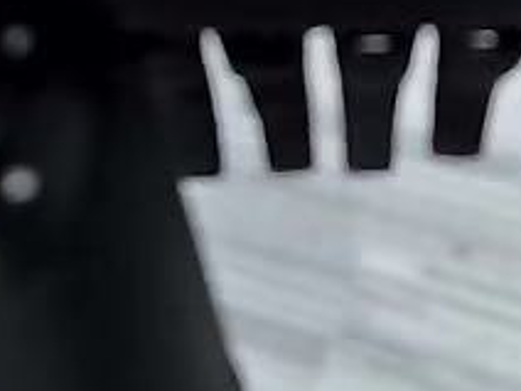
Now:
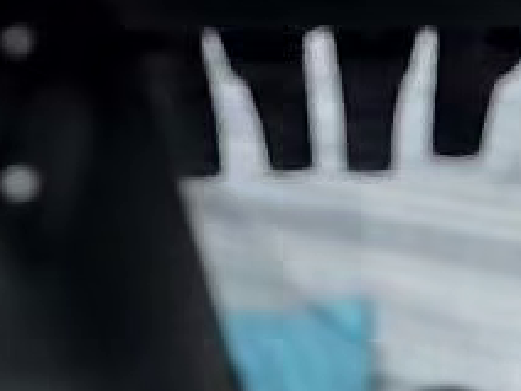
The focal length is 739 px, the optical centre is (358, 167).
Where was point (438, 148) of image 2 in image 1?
on the gripper
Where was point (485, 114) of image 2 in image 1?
on the gripper
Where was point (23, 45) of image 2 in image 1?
on the gripper
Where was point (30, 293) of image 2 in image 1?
on the gripper
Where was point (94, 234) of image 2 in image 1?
on the gripper
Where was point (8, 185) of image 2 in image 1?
on the gripper
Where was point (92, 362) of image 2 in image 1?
on the gripper
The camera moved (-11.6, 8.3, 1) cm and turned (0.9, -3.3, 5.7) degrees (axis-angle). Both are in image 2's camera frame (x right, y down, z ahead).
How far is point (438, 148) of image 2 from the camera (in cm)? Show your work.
In image 1: it moves with the camera, so can't triangulate
Depth by eye ≈ 14.8 cm
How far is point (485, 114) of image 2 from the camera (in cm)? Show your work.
In image 1: it moves with the camera, so can't triangulate
Depth by eye ≈ 14.0 cm
